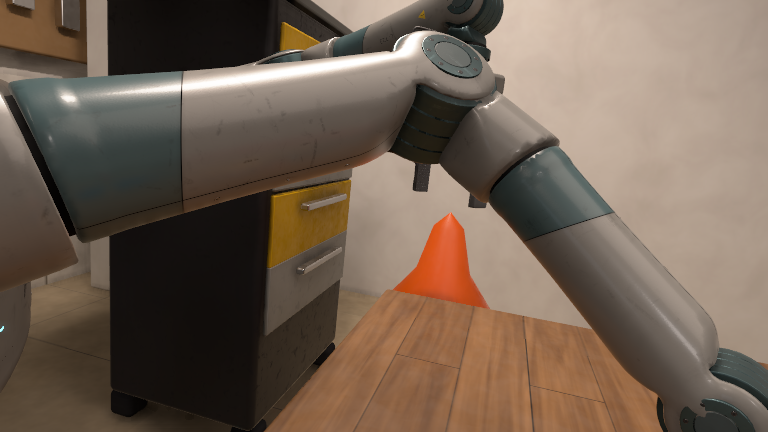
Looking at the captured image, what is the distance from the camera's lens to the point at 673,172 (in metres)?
2.945

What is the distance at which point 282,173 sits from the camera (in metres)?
0.314

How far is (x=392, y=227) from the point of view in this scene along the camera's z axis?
353.4cm

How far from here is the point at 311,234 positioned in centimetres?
194.7

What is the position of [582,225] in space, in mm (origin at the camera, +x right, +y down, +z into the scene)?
(155, 7, 343)

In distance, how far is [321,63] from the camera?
333 mm

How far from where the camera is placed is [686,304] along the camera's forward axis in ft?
1.038

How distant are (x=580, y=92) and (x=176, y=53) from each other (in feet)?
8.416

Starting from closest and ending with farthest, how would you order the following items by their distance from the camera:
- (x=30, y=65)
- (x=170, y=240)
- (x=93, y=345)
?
(x=170, y=240) → (x=93, y=345) → (x=30, y=65)

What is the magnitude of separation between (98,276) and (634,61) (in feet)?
13.181

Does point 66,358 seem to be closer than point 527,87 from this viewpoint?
Yes

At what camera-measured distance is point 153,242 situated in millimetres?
1707

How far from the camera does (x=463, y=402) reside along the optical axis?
0.804m

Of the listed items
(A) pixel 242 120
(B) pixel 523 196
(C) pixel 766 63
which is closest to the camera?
(A) pixel 242 120

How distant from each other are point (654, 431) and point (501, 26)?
2908mm

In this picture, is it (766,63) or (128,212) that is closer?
(128,212)

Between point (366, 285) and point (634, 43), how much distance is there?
2600mm

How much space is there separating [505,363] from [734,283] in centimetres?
287.2

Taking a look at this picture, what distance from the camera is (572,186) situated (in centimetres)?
35.6

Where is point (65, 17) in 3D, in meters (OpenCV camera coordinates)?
(-2.103, -1.311, 2.905)

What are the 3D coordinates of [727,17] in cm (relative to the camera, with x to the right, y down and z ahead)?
(214.1, -123.7, 274.2)

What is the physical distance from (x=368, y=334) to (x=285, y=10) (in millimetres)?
1127

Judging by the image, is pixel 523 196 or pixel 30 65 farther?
pixel 30 65
